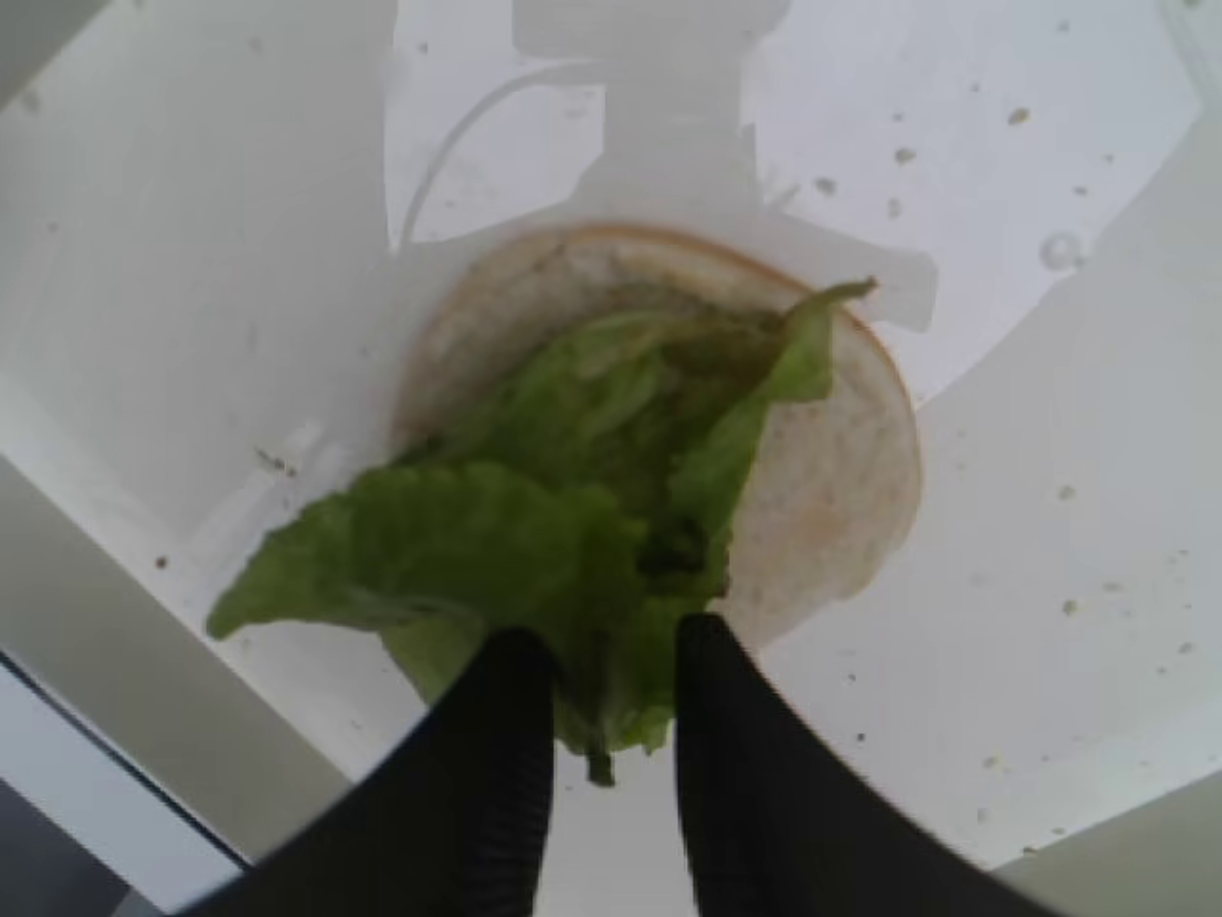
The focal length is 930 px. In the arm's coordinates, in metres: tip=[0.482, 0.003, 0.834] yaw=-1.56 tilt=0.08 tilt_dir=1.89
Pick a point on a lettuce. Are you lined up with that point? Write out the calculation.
Lettuce: pixel (556, 518)
Where the gripper would land: (637, 488)
Offset right in the picture ~ -0.008 m
Offset up in the picture ~ 0.023 m (as if seen from straight overhead; perspective puts the point's pixel below the landing spot)
Picture right, in the arm's axes = (cos(yaw), sin(yaw)) = (cos(-1.56), sin(-1.56)) = (0.011, -1.000)
Picture up, in the arm's axes = (-sin(yaw), cos(yaw)) = (1.000, 0.011)
Move = offset right * picture right + offset up * picture up = -0.008 * (0.011, -1.000) + 0.023 * (1.000, 0.011) = (0.023, 0.008) m
New position = tip + move = (0.482, 0.003) + (0.023, 0.008) = (0.505, 0.011) m
Length of the move = sqrt(0.023**2 + 0.008**2) = 0.024 m
Lined up (within 0.02 m)? 0.024 >= 0.02, so no
